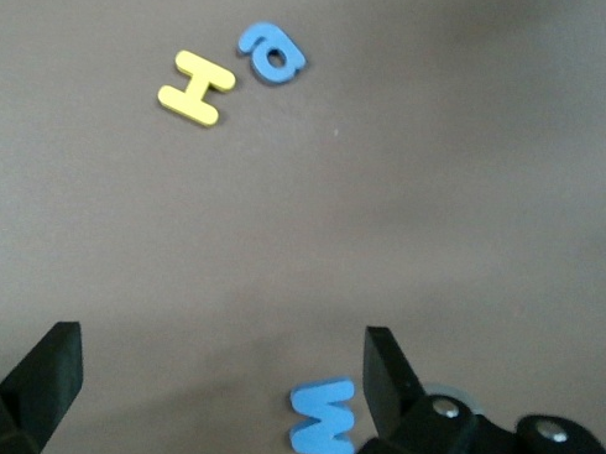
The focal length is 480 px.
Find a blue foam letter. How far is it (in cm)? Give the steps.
Location: (265, 38)
Endpoints: (247, 29), (293, 76)
Span in the image = sqrt((293 - 247)**2 + (76 - 29)**2) = 66 px
Actual span ~ 3.4 cm
Distance from the camera = focal length * actual span / span in the image = 480 * 3.4 / 66 = 24.7 cm
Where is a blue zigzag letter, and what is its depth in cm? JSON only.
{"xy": [319, 436], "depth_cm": 23.6}
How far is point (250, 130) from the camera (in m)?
0.252
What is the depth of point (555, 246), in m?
0.263
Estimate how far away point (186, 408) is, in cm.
23.8
